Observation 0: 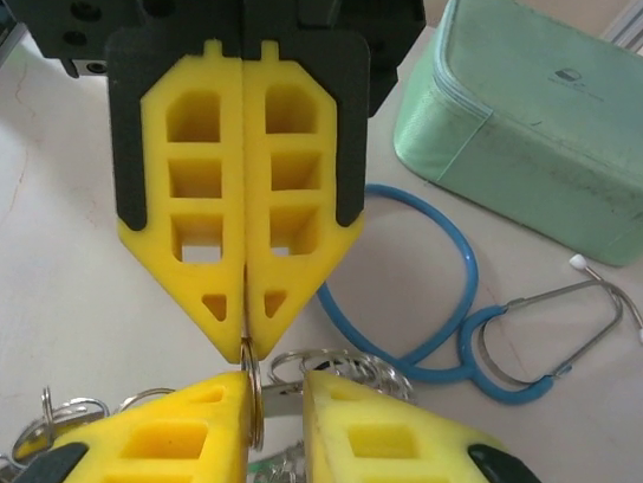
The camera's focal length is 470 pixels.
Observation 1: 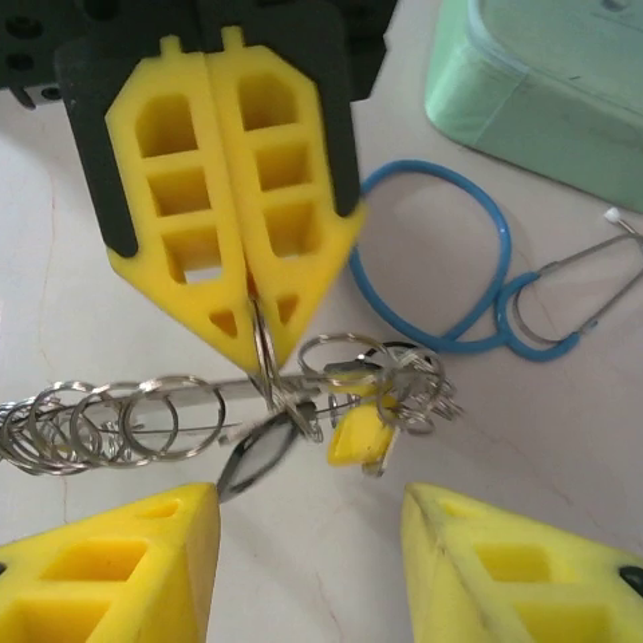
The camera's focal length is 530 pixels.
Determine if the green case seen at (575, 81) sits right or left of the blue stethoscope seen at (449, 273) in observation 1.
right
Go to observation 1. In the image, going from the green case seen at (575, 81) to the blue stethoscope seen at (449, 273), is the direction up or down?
down
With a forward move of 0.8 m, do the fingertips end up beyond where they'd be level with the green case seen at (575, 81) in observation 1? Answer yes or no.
Yes
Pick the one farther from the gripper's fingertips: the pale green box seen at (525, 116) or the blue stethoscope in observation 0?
pale green box
